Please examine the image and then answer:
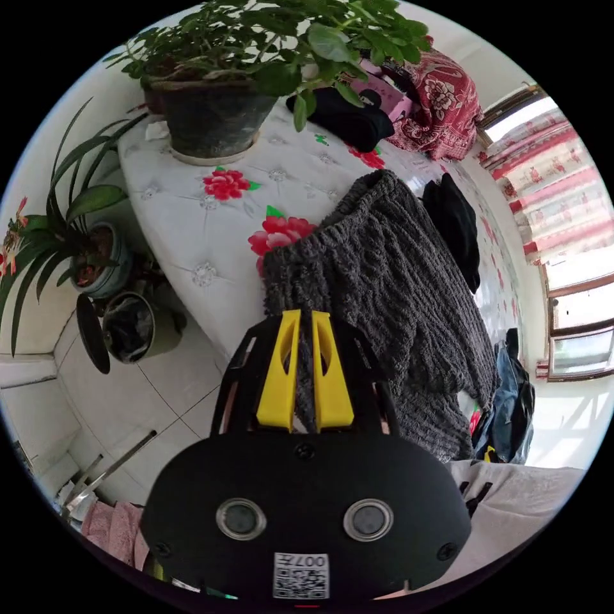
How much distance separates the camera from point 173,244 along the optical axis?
0.643 feet

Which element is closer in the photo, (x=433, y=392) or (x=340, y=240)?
(x=340, y=240)

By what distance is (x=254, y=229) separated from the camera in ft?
0.786

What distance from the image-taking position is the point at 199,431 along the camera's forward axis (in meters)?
0.768

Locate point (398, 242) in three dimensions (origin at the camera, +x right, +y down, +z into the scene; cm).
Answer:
(18.0, -13.9, 31.9)

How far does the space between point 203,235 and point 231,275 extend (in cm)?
7.4

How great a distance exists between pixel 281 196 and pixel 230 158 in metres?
0.123

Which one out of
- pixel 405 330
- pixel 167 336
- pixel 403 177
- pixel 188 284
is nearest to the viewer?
pixel 188 284

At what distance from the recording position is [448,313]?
35.2 cm

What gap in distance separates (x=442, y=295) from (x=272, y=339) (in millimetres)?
421

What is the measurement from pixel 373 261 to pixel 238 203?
232 mm

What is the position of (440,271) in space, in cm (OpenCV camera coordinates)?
(30.4, -9.3, 34.2)

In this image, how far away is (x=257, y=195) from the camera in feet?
0.820

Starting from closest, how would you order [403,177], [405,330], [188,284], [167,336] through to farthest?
[188,284] < [405,330] < [403,177] < [167,336]

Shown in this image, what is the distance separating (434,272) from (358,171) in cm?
29.4

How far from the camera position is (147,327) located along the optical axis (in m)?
0.544

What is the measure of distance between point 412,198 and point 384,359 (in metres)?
0.344

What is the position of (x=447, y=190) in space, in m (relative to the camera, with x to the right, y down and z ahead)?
(0.489, -0.426, 0.429)

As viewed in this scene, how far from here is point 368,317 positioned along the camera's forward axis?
26.3cm

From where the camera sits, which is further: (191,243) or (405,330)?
(405,330)

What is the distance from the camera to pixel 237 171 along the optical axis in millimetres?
243

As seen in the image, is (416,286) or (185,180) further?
(416,286)

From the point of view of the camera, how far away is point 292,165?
28.3 centimetres
